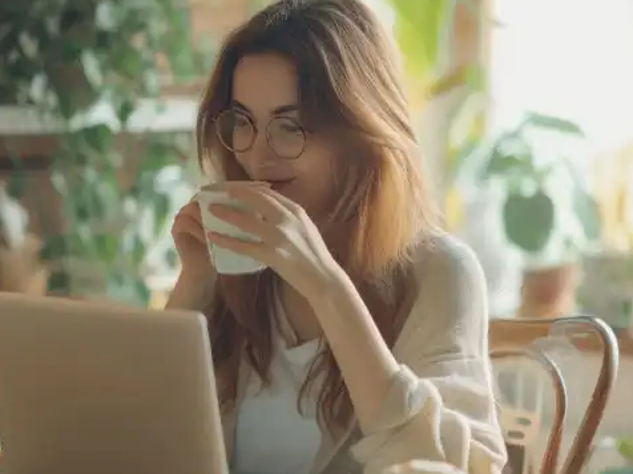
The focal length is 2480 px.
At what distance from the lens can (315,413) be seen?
10.8 feet

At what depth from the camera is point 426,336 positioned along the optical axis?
3192mm

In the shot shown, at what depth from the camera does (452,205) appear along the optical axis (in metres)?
5.54

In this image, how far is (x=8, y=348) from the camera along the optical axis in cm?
284

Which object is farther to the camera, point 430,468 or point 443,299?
point 443,299

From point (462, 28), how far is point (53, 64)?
1.04 meters

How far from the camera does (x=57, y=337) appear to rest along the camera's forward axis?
9.03 ft

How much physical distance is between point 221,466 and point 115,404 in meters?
0.16

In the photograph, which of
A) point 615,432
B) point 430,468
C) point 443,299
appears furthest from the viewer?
point 615,432

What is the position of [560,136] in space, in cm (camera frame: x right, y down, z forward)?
(54, -22, 545)

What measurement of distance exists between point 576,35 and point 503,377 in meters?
0.80

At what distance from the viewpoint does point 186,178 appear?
18.3ft

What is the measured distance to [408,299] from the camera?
332cm

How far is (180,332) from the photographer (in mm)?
2593

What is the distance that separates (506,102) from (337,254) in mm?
2245

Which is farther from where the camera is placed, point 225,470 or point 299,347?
point 299,347

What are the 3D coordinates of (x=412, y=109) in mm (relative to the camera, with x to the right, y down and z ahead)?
(214, -283, 5500)

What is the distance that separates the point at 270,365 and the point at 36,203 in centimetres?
220

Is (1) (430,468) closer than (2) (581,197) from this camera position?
Yes

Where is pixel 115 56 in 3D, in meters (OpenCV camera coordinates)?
(-0.42, -0.38, 5.17)

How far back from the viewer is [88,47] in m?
5.10

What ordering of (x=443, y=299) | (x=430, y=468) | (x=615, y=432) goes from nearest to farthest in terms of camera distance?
(x=430, y=468) < (x=443, y=299) < (x=615, y=432)

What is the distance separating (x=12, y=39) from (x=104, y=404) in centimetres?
241
